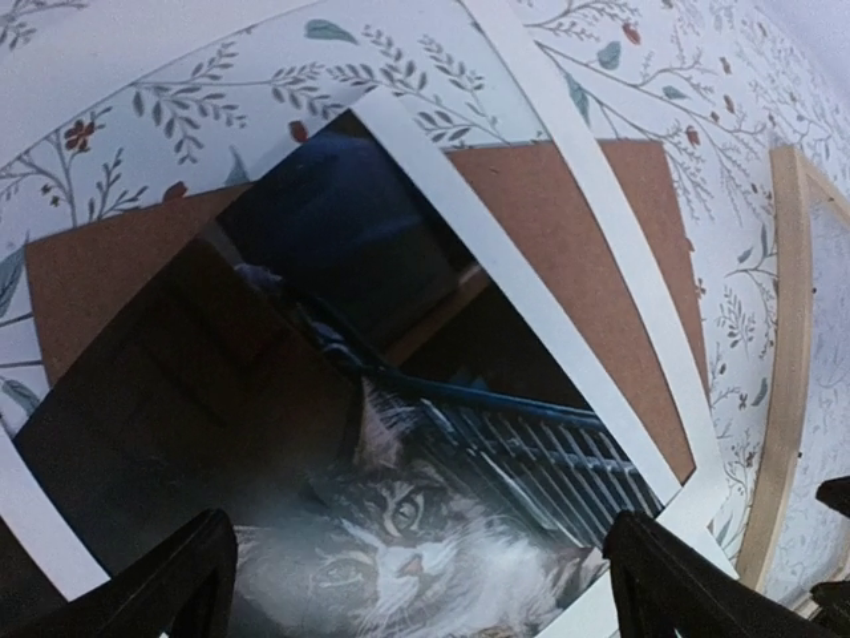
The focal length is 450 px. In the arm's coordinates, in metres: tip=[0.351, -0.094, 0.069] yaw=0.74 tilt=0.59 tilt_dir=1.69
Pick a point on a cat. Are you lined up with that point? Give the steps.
Cat: at (393, 554)
Spot straight below the gripper: (355, 460)
Error right in the image ≈ 0.014 m
Error up in the image ≈ -0.041 m
Image right, in the arm's axes = (cos(yaw), sin(yaw)) = (cos(0.74), sin(0.74)) = (0.738, 0.674)
Image up, in the arm's axes = (-sin(yaw), cos(yaw)) = (-0.674, 0.738)
Move = error right × image right + error up × image up = 0.014 × (0.738, 0.674) + (-0.041) × (-0.674, 0.738) = (0.038, -0.021) m
New position = tip + move = (0.351, -0.094) + (0.038, -0.021) = (0.389, -0.115) m
Distance to move = √(0.038² + (-0.021)²) = 0.043 m
Lined up (within 0.02 m)? 0.043 ≥ 0.02, so no
